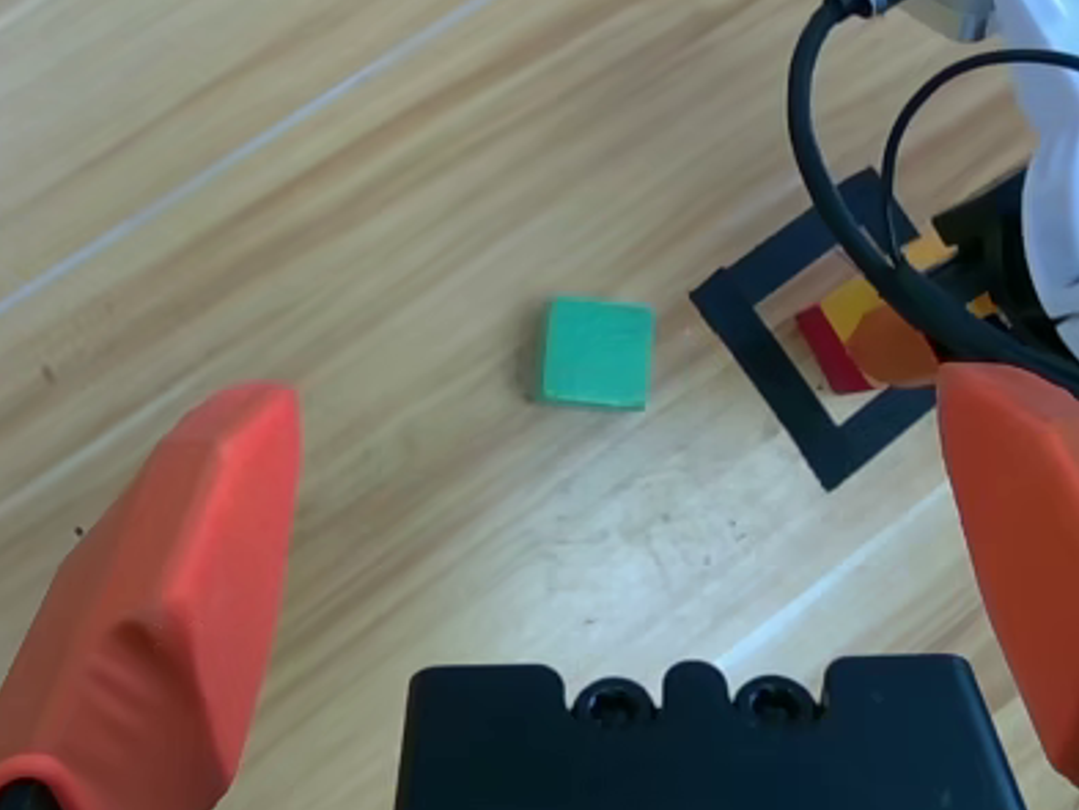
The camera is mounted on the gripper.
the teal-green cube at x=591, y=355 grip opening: 0.042 meters.
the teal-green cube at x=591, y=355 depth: 0.409 meters.
